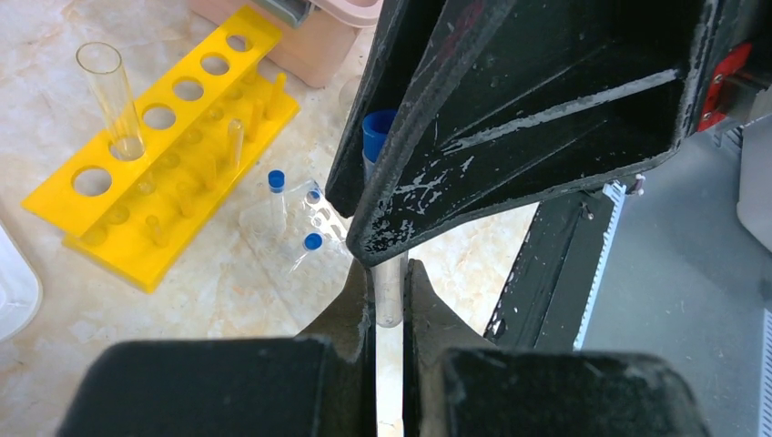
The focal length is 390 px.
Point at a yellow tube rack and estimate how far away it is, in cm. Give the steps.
Pixel: (132, 225)
Opposite edges: (82, 251), (280, 34)
Size in pixels = sqrt((280 - 82)^2 + (251 - 34)^2) = 294 px
Physical size ≈ 24.1 cm
Depth = focal length * physical size / size in pixels = 390 * 24.1 / 294 = 32.0 cm
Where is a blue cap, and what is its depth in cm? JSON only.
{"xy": [376, 123], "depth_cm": 9.2}
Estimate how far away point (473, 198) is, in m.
0.099
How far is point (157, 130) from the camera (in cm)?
28.1
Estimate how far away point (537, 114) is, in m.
0.082
